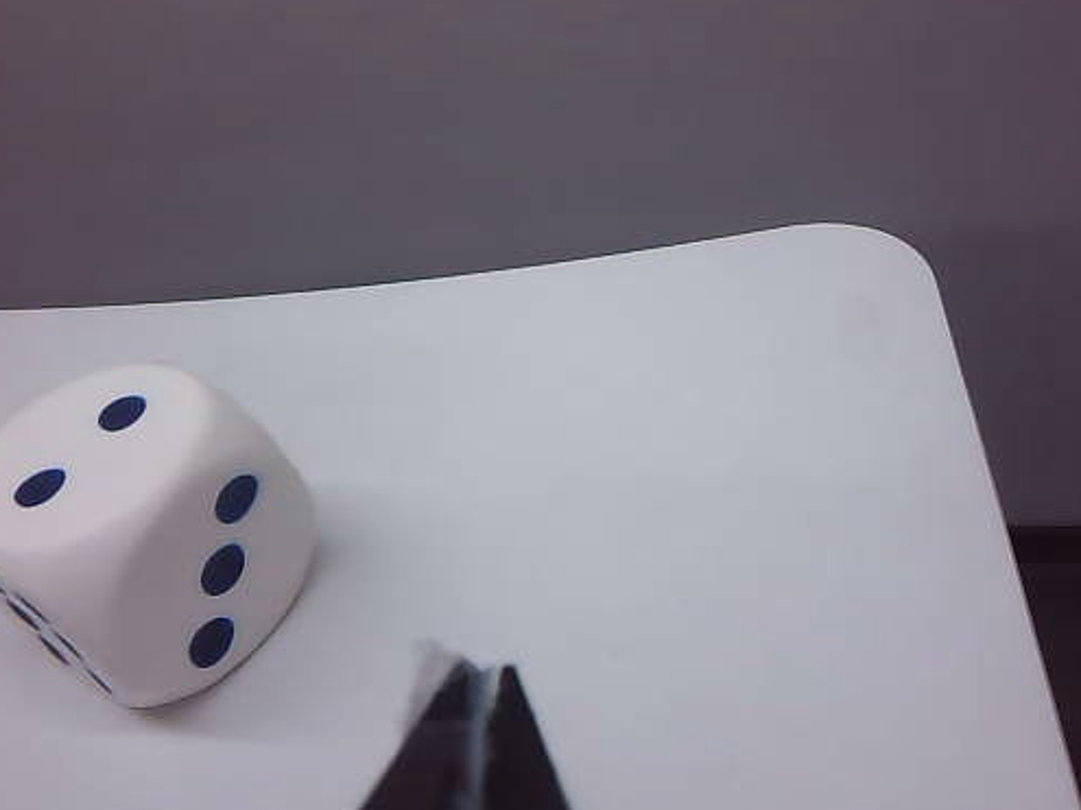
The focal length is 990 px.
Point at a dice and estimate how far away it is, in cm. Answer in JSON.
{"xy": [134, 529], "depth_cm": 28.9}
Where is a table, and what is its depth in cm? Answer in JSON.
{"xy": [741, 496], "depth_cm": 35.9}
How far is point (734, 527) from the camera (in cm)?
34.9
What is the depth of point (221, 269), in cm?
98.6
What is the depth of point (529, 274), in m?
0.485
